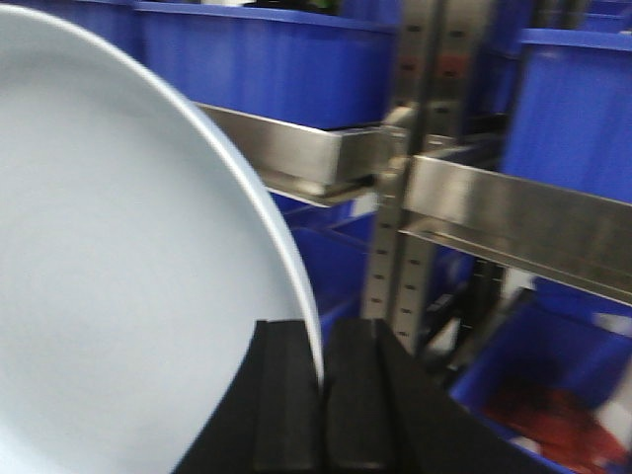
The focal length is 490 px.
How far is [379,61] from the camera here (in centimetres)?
76.1

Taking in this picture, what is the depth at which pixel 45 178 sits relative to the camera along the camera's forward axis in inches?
5.90

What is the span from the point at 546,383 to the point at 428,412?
1204mm

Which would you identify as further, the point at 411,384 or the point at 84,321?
the point at 84,321

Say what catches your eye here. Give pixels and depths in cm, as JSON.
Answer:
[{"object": "plate", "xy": [118, 248], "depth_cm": 14.9}]

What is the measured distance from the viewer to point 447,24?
61.1 cm

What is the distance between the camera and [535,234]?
1.724 ft

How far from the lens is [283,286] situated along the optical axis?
130 mm

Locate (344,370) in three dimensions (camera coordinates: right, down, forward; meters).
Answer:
(0.006, 0.029, 0.095)

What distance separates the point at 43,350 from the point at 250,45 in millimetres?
638

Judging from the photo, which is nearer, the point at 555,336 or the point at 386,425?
the point at 386,425

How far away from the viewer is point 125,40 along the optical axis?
31.57 inches

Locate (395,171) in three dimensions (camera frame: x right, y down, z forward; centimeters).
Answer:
(10.8, -6.4, 65.5)

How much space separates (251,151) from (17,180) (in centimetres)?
53.4

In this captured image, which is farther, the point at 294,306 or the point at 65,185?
the point at 65,185

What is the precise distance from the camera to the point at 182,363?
5.83 inches

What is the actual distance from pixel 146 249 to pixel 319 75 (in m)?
0.601

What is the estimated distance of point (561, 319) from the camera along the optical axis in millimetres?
1110
